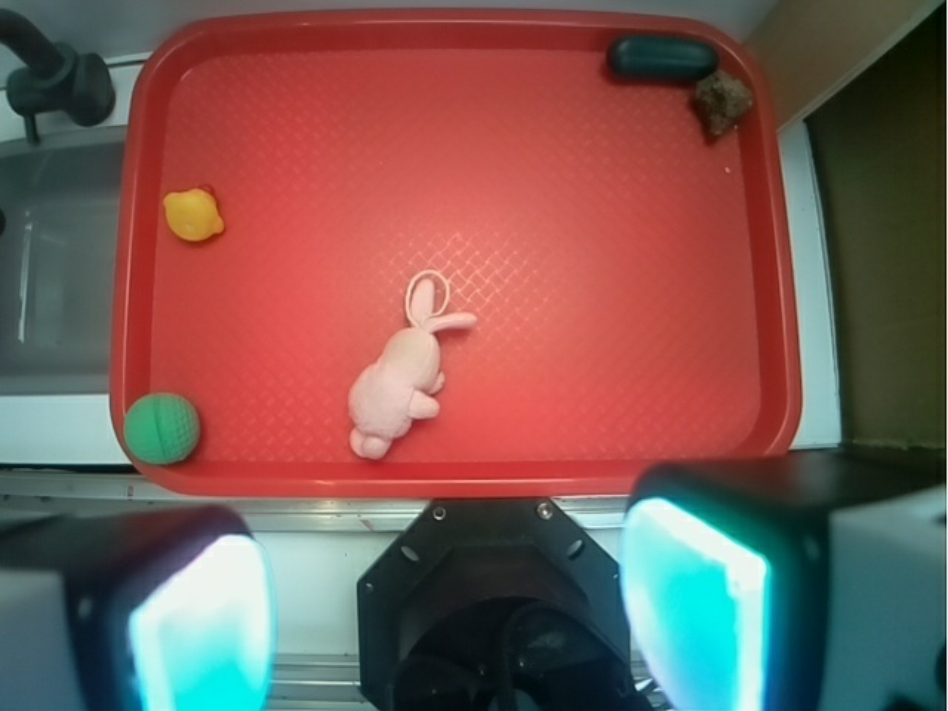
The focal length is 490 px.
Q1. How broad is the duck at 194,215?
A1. Around 1.3in across.

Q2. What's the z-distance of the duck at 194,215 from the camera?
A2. 11.7in, roughly.

